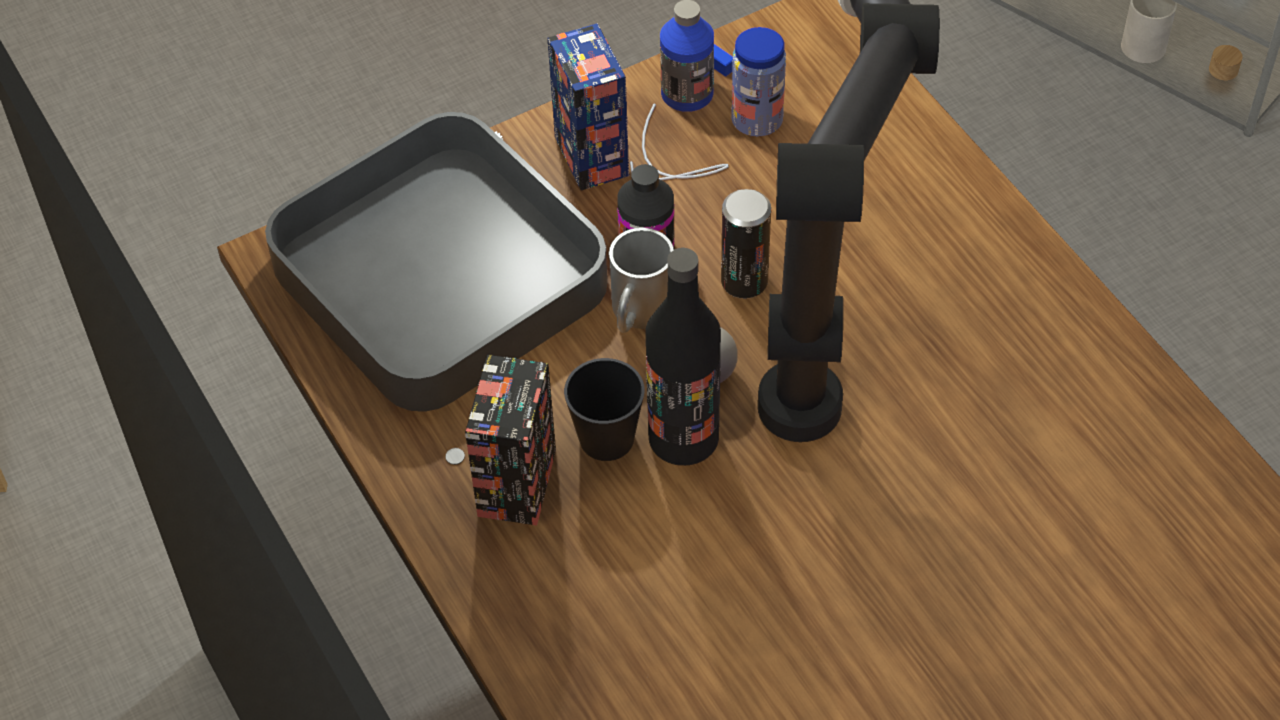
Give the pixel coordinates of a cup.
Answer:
(605,406)

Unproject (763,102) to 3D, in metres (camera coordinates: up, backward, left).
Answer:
(0.300, -2.560, -0.144)

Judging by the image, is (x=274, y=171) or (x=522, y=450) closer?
(x=522, y=450)

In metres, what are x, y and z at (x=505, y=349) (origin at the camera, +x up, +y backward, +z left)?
(0.011, -2.396, 0.146)

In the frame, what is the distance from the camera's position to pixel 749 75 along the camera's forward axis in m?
2.527

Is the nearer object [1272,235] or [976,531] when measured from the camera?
[976,531]

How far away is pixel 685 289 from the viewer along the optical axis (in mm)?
2133

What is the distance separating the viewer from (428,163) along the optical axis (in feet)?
8.514

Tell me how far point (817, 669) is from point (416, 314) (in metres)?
0.620

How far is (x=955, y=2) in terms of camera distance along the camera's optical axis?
387.9cm

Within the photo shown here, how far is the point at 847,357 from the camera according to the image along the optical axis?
7.937 ft

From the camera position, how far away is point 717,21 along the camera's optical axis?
3.863 meters

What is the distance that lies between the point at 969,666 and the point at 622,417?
43.2 centimetres

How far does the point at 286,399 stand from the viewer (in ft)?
11.144

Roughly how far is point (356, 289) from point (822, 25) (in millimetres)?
682

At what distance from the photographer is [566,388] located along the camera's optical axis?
2292mm

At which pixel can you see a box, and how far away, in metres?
(589, 106), 2.461 metres

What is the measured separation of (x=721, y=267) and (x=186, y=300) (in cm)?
133.6

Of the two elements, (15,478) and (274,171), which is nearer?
(15,478)
